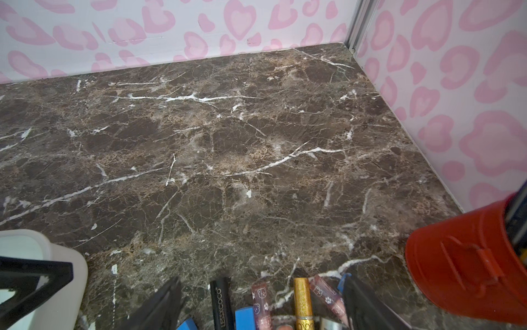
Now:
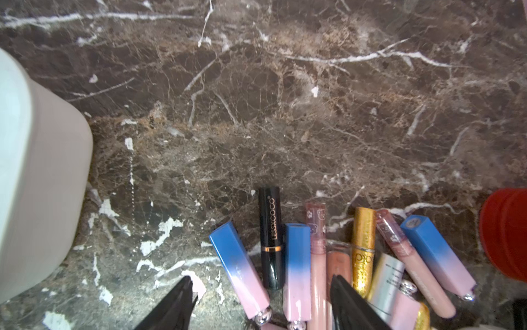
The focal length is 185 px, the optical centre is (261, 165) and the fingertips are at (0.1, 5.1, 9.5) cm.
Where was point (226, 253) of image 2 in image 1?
out of view
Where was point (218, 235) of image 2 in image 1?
out of view
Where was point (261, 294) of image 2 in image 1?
out of view
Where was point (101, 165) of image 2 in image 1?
[91, 293]
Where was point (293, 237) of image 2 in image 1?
[239, 321]
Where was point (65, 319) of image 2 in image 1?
out of view
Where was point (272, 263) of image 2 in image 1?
out of view
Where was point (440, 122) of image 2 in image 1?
[348, 190]
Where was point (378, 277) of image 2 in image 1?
out of view
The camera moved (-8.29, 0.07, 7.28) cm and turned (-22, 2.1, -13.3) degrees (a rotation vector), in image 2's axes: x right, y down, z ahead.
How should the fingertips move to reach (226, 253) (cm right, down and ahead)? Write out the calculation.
Same point in image 1: out of view, so can't triangulate
Estimated depth ≈ 15.2 cm
Right of the camera ≈ -2.9 cm
Down from the camera ≈ 6.8 cm
From the fingertips = (right, down, depth) - fingertips = (-2.9, 6.8, 15.2) - (0.1, 5.1, 9.5) = (-3.0, 1.7, 5.7) cm
Between the fingers? no
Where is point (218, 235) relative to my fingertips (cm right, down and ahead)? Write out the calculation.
Same point in image 1: out of view, so can't triangulate
Estimated depth ≈ 15.2 cm
Right of the camera ≈ -3.6 cm
Down from the camera ≈ 5.3 cm
From the fingertips = (right, down, depth) - fingertips = (-3.6, 5.3, 15.2) - (0.1, 5.1, 9.5) = (-3.7, 0.2, 5.7) cm
Between the fingers? no
